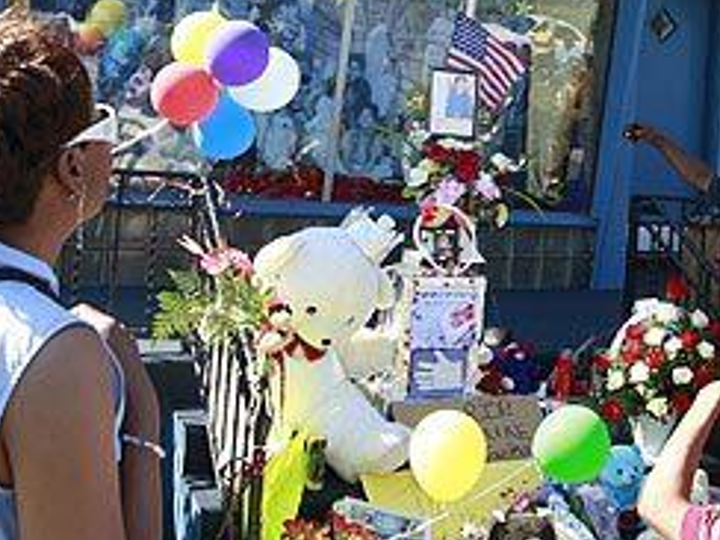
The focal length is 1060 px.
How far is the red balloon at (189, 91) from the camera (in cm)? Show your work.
Edges: (150, 92), (220, 92)
True size ≈ 24.3 cm
Size in pixels = 220 - 150 = 70 px
Distance = focal length × true size / size in pixels = 1060 × 24.3 / 70 = 368.0 cm
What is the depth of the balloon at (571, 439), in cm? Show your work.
Edges: (531, 445), (612, 445)
True size ≈ 26.7 cm
Size in pixels = 612 - 531 = 81 px
Distance = focal length × true size / size in pixels = 1060 × 26.7 / 81 = 349.4 cm
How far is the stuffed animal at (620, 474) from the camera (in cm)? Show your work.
Edges: (634, 445), (614, 508)
True size ≈ 27.9 cm
Size in pixels = √((634 - 614)² + (508 - 445)²) = 66 px
Distance = focal length × true size / size in pixels = 1060 × 27.9 / 66 = 448.1 cm
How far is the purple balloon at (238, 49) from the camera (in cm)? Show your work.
Edges: (237, 20), (237, 87)
True size ≈ 24.2 cm
Size in pixels = 87 - 20 = 67 px
Distance = focal length × true size / size in pixels = 1060 × 24.2 / 67 = 382.9 cm
